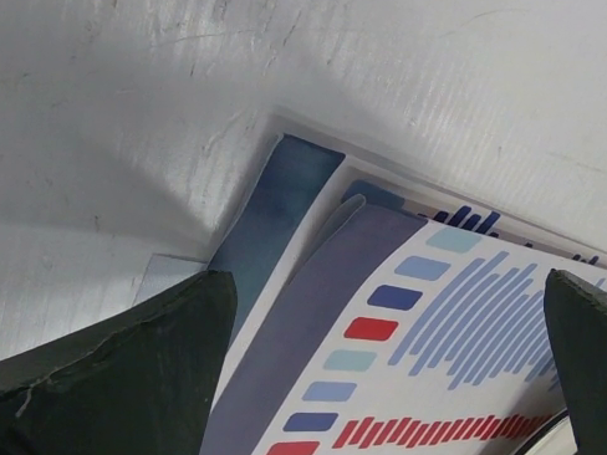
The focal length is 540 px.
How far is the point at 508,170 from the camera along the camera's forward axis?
0.637 feet

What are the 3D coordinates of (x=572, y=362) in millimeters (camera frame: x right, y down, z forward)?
(62, 31, 117)

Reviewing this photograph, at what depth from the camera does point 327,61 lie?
5.72 inches

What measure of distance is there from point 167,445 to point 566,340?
91 mm

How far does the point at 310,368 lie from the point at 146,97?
117mm

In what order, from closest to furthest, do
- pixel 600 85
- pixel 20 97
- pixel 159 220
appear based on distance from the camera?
pixel 20 97, pixel 159 220, pixel 600 85

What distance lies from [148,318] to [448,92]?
0.365ft

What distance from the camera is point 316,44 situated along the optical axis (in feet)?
0.46

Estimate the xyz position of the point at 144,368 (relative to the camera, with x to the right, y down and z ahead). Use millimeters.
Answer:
(-28, 26, 104)

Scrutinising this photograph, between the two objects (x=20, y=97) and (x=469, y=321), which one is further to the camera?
(x=469, y=321)

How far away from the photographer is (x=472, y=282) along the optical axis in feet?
0.70

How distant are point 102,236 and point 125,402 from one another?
61 millimetres

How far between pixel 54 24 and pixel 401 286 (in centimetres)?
13.5

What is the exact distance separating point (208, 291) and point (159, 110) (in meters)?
0.04

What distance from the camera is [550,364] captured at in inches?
11.18

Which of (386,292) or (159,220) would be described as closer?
(159,220)

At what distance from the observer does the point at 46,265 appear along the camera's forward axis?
146mm

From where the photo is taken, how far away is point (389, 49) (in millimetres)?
150

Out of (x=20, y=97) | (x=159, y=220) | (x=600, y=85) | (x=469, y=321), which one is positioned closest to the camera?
(x=20, y=97)

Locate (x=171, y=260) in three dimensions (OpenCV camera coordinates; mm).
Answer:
(-36, 9, 159)

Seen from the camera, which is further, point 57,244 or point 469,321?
point 469,321

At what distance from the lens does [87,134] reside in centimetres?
13.3

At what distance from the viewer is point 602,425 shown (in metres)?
0.10
